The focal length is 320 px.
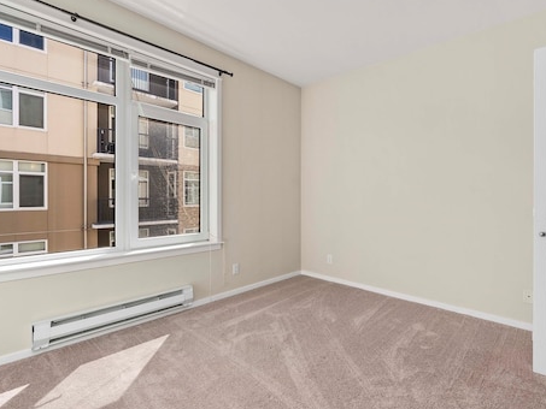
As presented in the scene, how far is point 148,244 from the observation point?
3054 millimetres

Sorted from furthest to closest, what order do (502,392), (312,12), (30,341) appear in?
(312,12) → (30,341) → (502,392)

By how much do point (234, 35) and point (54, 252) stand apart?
2565 millimetres

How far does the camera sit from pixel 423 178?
3.43m

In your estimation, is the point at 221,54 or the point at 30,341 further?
the point at 221,54

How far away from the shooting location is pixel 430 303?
3364 millimetres

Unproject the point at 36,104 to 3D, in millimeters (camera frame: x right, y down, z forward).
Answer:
(-1814, -770, 2437)

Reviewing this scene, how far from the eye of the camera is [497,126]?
2.95m

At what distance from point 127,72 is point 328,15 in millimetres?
1864

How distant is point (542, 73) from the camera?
2.07 meters

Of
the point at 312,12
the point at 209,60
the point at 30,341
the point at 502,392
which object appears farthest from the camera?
the point at 209,60

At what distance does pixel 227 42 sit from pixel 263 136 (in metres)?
1.15

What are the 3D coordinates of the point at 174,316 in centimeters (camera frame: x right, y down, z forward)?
(-95, 109, 302)

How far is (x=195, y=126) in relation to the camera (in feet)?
11.3

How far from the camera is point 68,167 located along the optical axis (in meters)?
2.60

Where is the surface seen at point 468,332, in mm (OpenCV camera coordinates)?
(1682, 1109, 2703)

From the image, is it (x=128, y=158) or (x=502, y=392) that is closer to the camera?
(x=502, y=392)

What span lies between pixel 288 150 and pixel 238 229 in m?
1.39

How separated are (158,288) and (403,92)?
335 centimetres

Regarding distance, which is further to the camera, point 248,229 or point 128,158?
point 248,229

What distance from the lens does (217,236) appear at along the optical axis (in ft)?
11.5

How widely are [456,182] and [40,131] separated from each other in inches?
148

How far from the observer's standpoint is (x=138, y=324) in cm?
281
